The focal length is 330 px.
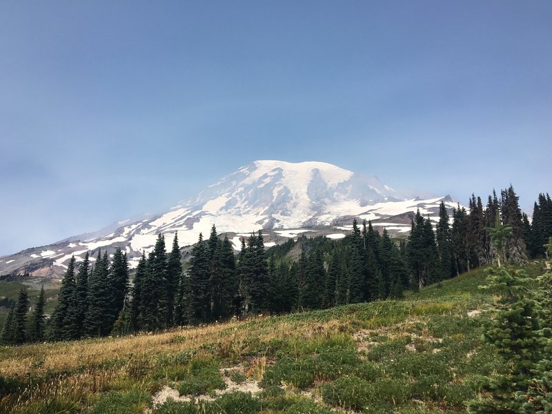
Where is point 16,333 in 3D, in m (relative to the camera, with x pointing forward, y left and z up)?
(70.69, 55.14, -26.95)

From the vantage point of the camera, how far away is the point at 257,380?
12.2 meters

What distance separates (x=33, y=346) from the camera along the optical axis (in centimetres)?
2988

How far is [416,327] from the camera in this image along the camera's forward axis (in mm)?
18344

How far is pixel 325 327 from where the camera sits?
1956 centimetres

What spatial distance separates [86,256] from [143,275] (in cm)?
1986

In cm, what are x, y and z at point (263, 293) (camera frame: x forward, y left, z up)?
(6812, 248, -1776)

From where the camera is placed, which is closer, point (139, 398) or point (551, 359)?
point (551, 359)

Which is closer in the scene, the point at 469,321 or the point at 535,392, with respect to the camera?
the point at 535,392

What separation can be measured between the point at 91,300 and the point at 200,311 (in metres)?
22.1

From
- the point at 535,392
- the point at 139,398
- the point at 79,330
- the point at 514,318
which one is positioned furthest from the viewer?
the point at 79,330

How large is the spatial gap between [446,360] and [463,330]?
499 centimetres

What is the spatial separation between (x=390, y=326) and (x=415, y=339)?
351cm

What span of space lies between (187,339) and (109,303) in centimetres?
5571

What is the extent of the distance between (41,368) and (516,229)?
3680 inches

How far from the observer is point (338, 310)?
26250mm

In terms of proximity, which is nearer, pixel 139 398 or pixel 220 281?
pixel 139 398

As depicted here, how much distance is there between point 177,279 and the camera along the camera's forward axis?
72875 mm

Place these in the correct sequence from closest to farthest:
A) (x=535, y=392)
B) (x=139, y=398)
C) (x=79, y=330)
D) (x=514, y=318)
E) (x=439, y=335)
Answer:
(x=535, y=392)
(x=514, y=318)
(x=139, y=398)
(x=439, y=335)
(x=79, y=330)

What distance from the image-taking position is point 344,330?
731 inches

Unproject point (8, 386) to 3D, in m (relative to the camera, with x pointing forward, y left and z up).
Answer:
(10.62, 8.55, -5.75)

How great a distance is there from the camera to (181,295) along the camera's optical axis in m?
77.5

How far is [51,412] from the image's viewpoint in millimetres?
8977
